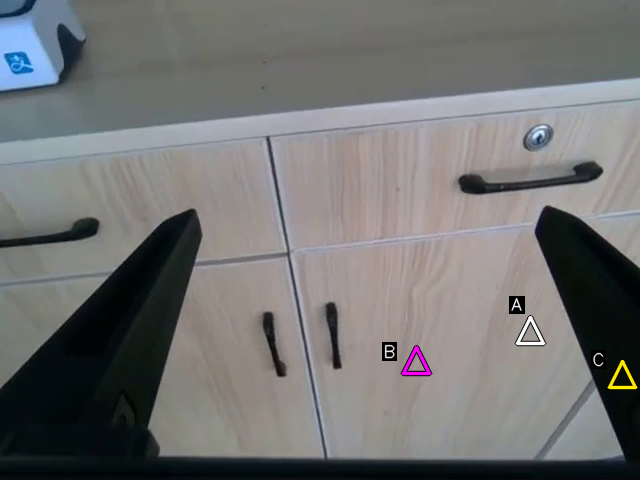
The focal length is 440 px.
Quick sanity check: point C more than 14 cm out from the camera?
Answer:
no
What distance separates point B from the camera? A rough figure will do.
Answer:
around 60 cm
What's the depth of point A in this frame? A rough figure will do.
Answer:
around 57 cm
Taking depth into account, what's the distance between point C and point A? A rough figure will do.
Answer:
around 55 cm
